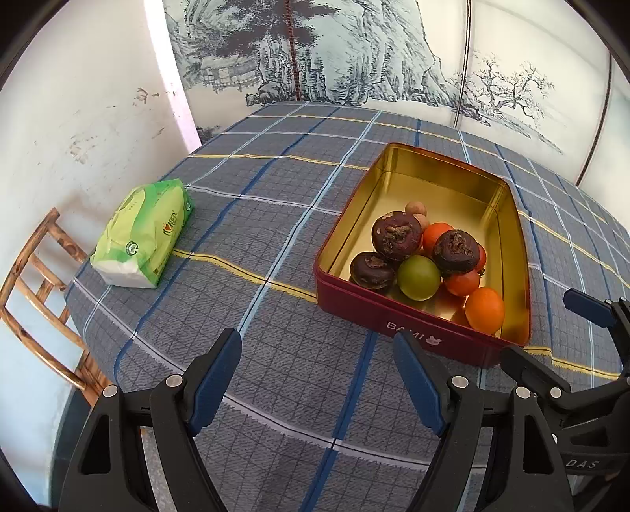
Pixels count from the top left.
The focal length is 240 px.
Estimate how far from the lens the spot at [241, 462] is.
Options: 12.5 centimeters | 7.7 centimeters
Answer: 12.5 centimeters
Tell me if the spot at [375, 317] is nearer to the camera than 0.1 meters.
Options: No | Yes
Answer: No
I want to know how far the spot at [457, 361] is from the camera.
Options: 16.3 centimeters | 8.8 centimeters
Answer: 16.3 centimeters
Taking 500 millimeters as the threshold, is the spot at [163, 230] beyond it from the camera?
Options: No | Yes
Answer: No
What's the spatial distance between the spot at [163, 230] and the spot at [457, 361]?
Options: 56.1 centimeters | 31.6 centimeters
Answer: 31.6 centimeters
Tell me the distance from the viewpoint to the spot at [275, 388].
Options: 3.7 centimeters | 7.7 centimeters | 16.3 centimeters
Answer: 16.3 centimeters
